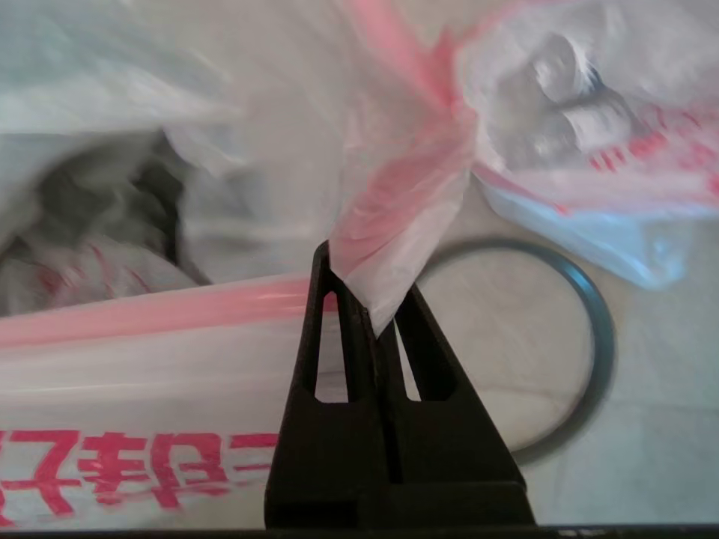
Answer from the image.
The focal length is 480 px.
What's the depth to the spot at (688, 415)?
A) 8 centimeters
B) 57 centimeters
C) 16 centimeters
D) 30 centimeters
B
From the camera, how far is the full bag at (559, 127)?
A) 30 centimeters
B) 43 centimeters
B
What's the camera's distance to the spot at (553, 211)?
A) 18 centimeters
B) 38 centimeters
B
